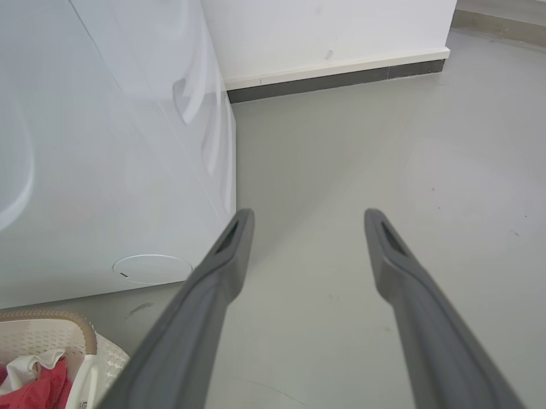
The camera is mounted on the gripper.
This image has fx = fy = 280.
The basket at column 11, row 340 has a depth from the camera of 42.7 centimeters.
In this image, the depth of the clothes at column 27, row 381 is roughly 43.5 centimeters.
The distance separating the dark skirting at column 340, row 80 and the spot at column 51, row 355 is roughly 91.8 centimeters.
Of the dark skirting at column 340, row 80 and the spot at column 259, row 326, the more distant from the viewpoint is the dark skirting at column 340, row 80.
